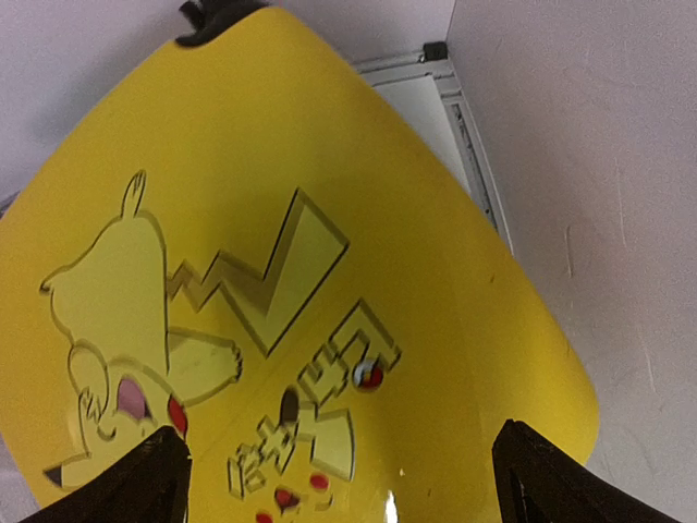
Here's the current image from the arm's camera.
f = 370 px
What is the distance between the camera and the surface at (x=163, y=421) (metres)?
0.180 metres
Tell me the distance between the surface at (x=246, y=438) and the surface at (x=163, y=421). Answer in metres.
0.051 metres
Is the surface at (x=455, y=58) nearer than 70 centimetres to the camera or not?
yes
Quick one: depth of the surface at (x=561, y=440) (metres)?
0.152 metres
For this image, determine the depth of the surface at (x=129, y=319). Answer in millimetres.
189 millimetres
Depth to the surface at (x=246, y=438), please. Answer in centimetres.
17.3 centimetres
